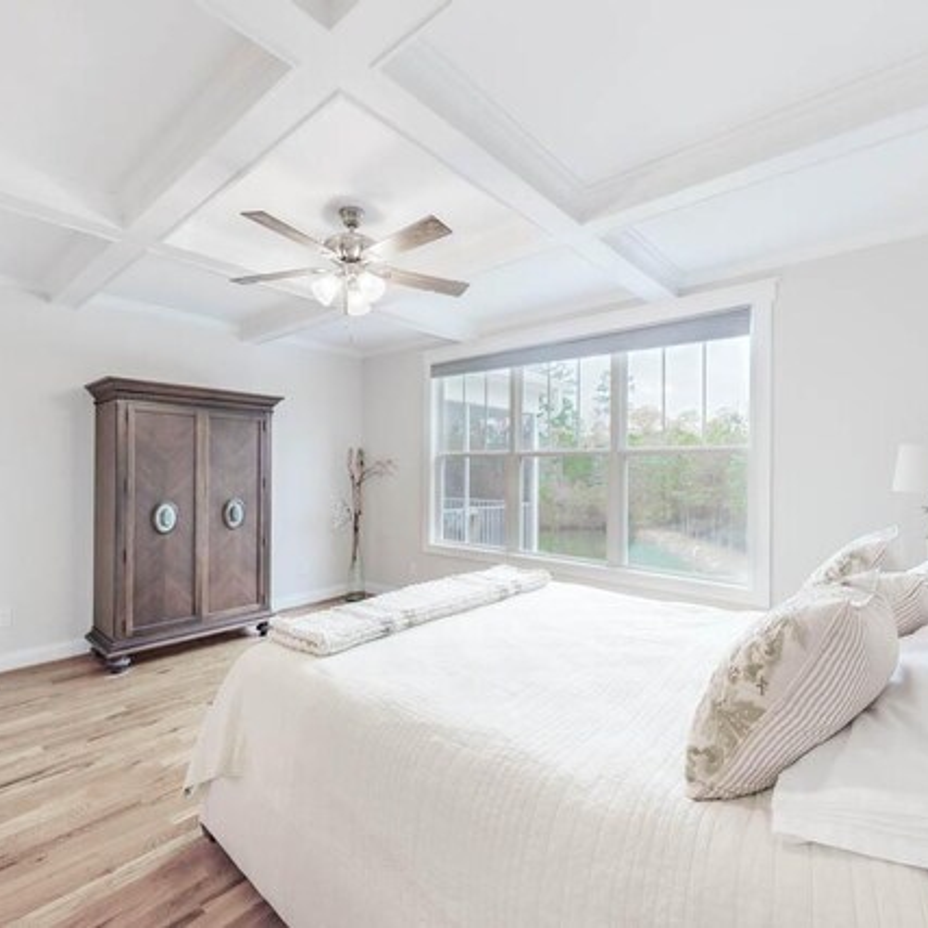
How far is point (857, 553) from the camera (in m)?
1.688
